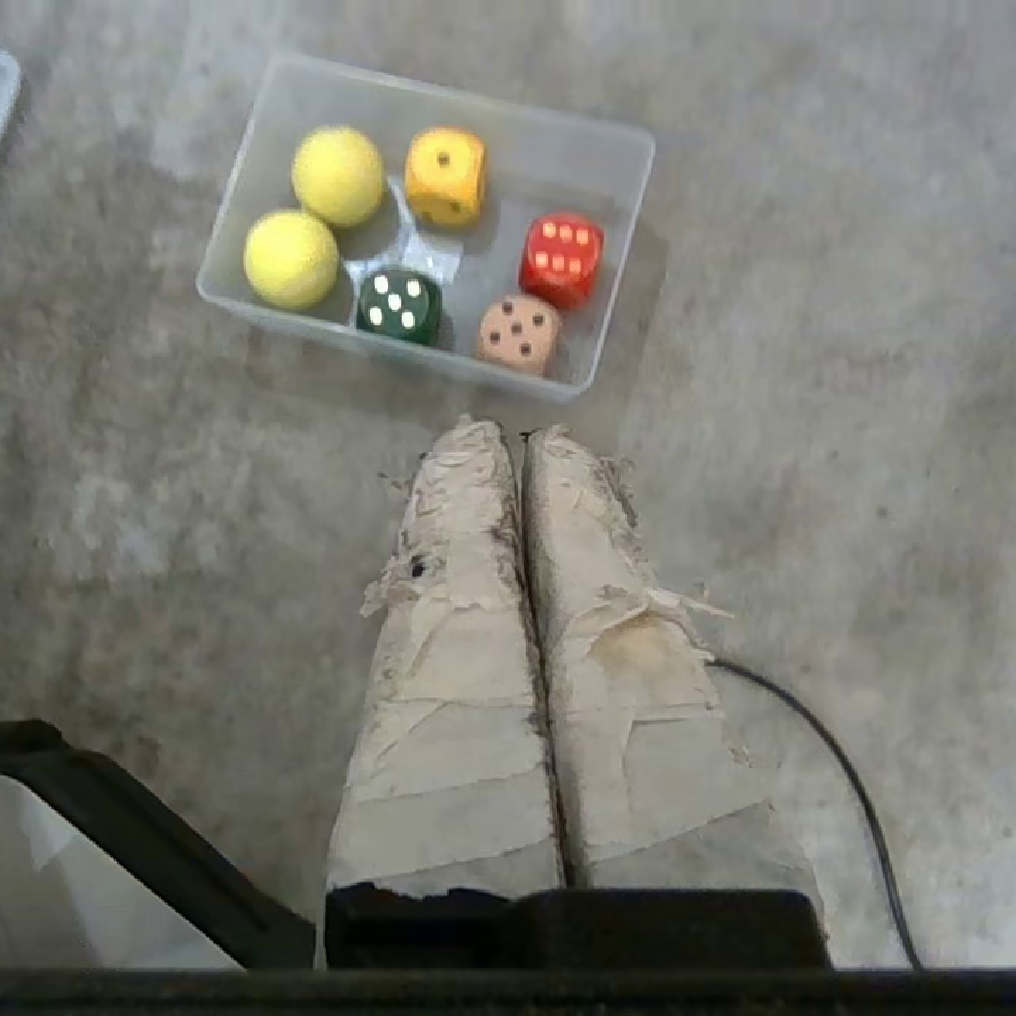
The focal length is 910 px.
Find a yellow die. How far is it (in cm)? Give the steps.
Position in the image: (442, 178)
Opposite edges: (443, 226), (447, 127)
Apparent size = √((447 - 443)² + (226 - 127)²) = 99 px
True size ≈ 6.4 cm
Depth = focal length · true size / apparent size = 910 · 6.4 / 99 = 58.8 cm
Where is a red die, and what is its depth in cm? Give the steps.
Position in the image: (562, 256)
Opposite edges: (549, 302), (573, 213)
Apparent size = √((573 - 549)² + (302 - 213)²) = 92 px
True size ≈ 6.0 cm
Depth = focal length · true size / apparent size = 910 · 6.0 / 92 = 59.3 cm
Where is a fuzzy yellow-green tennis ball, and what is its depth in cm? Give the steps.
Position in the image: (336, 174)
Opposite edges: (337, 127), (337, 226)
Apparent size = 226 - 127 = 99 px
True size ≈ 6.5 cm
Depth = focal length · true size / apparent size = 910 · 6.5 / 99 = 59.7 cm
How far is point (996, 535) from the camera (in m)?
0.602
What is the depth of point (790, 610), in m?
0.604
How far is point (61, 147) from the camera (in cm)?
69.4
